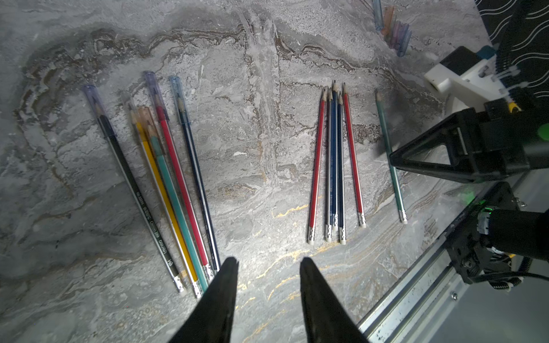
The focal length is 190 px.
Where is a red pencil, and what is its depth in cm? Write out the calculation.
Position in the image: (346, 97)
Edges: (343, 83), (362, 226)
Apparent size = sqrt((362 - 343)**2 + (226 - 83)**2) = 144 px
Physical size ~ 18.3 cm
Depth = focal length * physical size / apparent size = 190 * 18.3 / 144 = 24.1 cm
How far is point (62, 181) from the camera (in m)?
0.165
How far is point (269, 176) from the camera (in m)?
0.222
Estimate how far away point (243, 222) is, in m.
0.208
